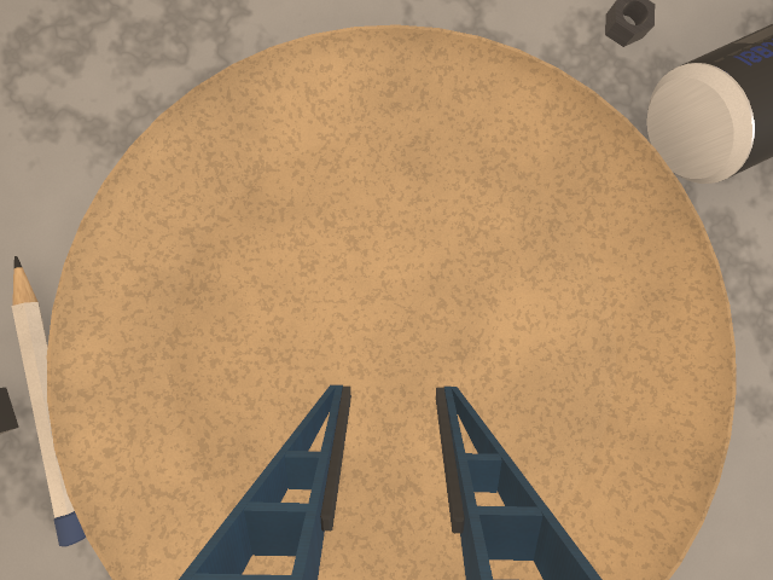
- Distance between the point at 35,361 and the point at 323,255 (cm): 13.3
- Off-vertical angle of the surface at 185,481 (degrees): 72
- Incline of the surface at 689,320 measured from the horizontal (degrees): 37
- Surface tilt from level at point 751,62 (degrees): 25
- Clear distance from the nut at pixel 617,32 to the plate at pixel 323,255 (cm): 5.3
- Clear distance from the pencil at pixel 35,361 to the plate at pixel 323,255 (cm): 1.9
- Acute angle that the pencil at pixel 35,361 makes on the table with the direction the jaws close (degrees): 75
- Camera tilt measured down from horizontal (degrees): 85
